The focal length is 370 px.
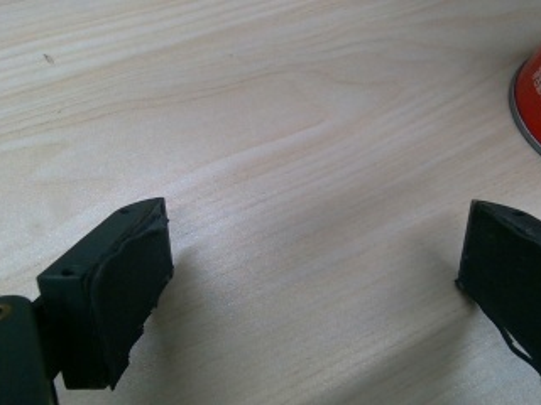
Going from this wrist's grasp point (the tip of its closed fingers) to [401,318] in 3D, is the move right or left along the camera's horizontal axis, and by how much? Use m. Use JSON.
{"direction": "right", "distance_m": 0.020}

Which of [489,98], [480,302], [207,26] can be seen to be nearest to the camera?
[480,302]

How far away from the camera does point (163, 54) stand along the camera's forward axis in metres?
0.146

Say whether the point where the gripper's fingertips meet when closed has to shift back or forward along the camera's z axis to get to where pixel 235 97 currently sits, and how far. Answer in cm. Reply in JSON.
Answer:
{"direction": "forward", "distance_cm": 2.2}

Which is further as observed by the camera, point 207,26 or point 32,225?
point 207,26

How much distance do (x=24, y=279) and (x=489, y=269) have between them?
0.120 m

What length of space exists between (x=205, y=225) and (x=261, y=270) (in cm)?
2.2

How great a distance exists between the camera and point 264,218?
11.1 centimetres

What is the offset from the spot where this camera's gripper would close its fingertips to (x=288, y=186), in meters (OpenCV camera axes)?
(-0.009, -0.013, 0.003)

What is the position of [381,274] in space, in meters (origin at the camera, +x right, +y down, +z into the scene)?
(0.031, 0.020, 0.101)

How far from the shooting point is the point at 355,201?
0.112m

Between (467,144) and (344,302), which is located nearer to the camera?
(344,302)

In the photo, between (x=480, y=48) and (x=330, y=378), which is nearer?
(x=330, y=378)

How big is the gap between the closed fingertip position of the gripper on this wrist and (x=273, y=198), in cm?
1.6

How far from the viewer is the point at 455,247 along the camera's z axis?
0.343 ft

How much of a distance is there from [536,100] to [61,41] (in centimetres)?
17.9

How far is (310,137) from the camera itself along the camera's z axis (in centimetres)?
12.5

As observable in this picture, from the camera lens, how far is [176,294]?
101mm

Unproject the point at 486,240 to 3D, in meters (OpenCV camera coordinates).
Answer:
(0.048, 0.009, 0.080)

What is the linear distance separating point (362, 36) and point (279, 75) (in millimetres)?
41

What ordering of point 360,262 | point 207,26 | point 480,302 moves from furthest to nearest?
point 207,26 → point 360,262 → point 480,302

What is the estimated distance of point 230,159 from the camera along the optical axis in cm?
12.1

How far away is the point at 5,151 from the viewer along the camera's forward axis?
0.126m

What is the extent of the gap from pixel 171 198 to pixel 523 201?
110 mm

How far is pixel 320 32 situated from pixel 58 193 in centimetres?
11.5

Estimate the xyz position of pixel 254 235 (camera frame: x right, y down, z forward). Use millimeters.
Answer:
(-5, 10, 108)

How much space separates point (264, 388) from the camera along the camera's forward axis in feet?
0.292
